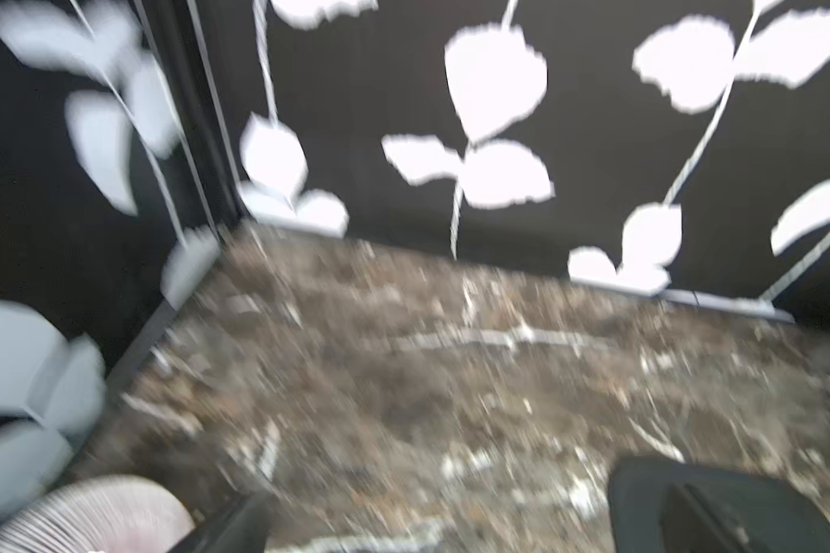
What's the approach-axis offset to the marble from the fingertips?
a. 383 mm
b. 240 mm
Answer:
b
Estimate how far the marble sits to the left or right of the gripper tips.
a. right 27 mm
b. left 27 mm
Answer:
b
